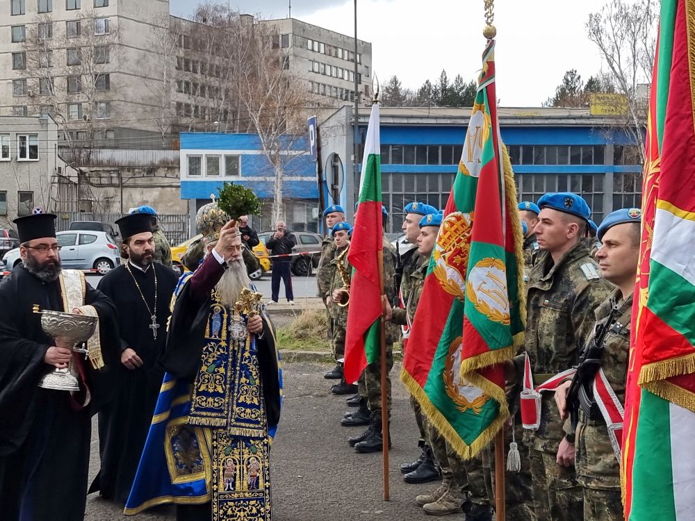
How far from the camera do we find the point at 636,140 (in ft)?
124

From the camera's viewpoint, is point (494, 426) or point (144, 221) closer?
point (494, 426)

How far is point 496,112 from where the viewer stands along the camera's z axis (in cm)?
430

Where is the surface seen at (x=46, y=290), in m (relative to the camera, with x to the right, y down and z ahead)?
(-1.98, 0.20, 5.17)

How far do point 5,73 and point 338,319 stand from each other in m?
74.0

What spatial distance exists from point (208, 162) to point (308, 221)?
7.15 m

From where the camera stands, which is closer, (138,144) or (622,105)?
(622,105)

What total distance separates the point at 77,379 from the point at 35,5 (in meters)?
76.5

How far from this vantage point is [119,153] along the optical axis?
2264 inches

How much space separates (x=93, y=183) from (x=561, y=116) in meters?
33.1

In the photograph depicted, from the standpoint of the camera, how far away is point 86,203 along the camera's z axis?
5606 centimetres

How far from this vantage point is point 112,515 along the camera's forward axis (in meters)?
5.85

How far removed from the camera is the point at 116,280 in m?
6.27

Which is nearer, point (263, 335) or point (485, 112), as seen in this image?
point (485, 112)

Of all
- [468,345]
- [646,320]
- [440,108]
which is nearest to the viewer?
[646,320]

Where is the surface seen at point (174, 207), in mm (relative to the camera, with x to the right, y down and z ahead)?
(-12414, -3822, 56406)

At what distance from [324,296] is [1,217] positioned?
165 feet

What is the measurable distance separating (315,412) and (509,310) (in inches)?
205

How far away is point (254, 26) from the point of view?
2454 inches

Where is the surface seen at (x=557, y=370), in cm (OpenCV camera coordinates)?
(112, 59, 418)

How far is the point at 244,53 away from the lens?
199 feet

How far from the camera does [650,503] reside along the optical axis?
8.58 ft

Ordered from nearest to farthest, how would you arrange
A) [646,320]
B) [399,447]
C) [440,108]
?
[646,320] < [399,447] < [440,108]
